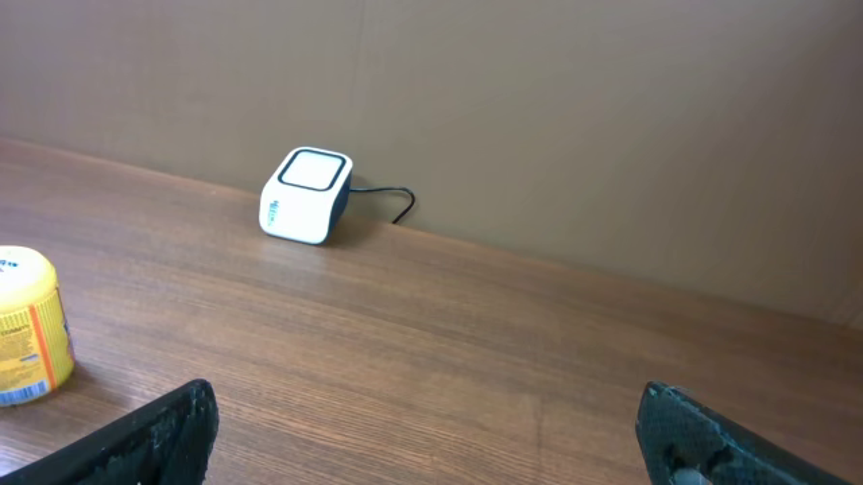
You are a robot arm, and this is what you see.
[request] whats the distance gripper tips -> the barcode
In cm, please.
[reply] 32.2 centimeters.
